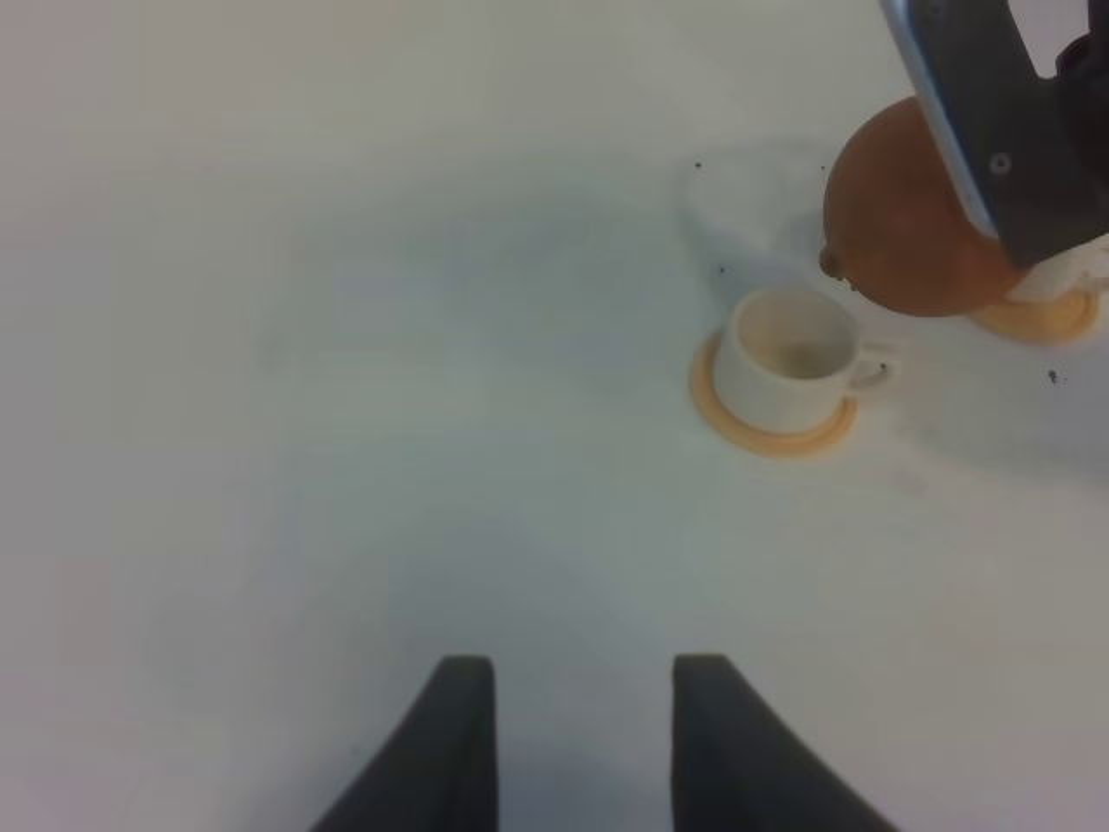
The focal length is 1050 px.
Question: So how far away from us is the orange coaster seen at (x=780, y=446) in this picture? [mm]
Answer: 454

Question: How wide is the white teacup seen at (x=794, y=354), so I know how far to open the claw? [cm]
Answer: 5.8

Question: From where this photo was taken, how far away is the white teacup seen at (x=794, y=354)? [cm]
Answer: 46.3

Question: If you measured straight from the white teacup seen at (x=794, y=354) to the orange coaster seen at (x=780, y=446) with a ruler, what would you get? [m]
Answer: 0.042

